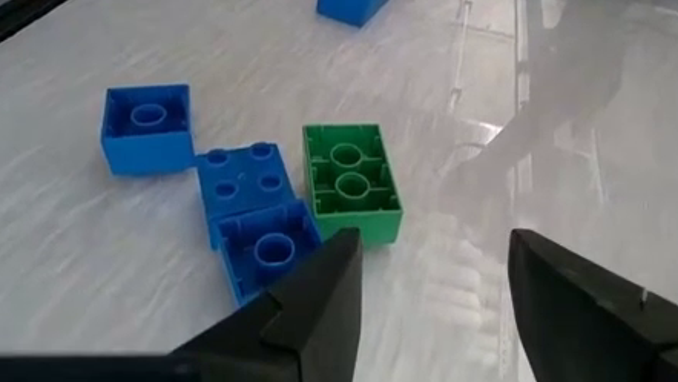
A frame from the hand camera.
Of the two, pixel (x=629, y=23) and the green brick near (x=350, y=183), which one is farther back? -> pixel (x=629, y=23)
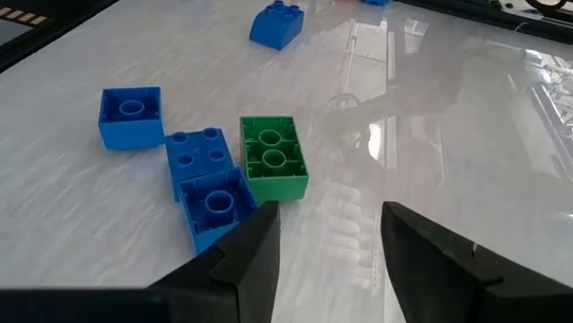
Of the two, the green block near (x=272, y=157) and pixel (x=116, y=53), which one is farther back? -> pixel (x=116, y=53)
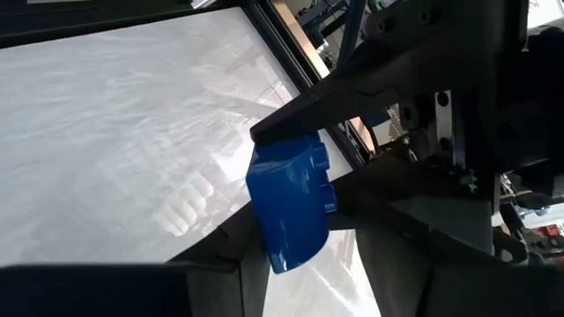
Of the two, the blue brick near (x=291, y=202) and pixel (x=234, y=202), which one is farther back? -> pixel (x=234, y=202)
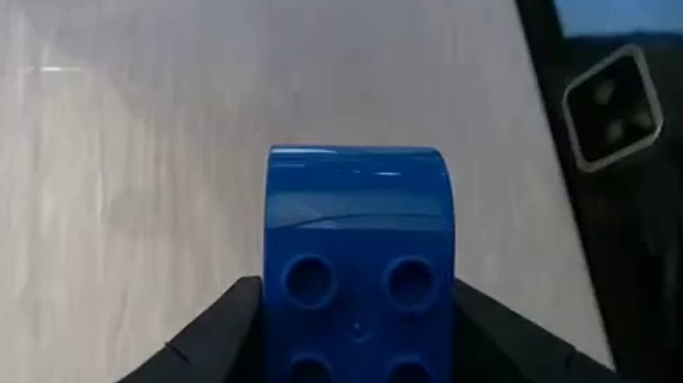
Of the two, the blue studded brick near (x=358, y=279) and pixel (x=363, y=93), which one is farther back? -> pixel (x=363, y=93)
